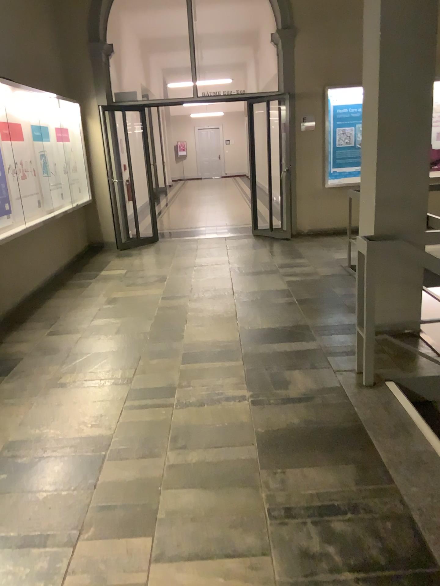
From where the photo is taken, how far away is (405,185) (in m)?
3.44

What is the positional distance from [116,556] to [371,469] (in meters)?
1.17

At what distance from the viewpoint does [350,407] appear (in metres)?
2.75

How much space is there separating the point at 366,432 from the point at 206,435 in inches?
32.6

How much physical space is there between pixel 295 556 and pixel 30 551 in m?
1.01

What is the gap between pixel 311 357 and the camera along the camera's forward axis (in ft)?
11.2

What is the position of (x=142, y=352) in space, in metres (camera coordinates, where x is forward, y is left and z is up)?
(3.65, 0.58, -0.49)

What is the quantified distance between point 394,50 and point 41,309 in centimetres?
373

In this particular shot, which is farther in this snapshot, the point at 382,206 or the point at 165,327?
the point at 165,327

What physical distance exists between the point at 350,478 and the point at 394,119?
2.40 metres

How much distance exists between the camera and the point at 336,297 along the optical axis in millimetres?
4625

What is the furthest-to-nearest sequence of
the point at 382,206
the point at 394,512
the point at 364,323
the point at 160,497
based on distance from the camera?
the point at 382,206 > the point at 364,323 > the point at 160,497 > the point at 394,512

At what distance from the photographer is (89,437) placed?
2604 millimetres

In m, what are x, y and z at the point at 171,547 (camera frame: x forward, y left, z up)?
(1.86, 0.18, -0.99)

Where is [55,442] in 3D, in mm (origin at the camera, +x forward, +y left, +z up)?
(2578, 868, -823)

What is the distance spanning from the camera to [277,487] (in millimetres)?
2145

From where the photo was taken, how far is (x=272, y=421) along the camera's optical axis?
2.66 meters

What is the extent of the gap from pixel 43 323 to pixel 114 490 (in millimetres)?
2517

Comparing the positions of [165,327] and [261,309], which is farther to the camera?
[261,309]

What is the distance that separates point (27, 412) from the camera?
2.90 meters

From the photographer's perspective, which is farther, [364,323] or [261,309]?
[261,309]

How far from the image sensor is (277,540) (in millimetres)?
1867

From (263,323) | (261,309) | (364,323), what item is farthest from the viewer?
(261,309)
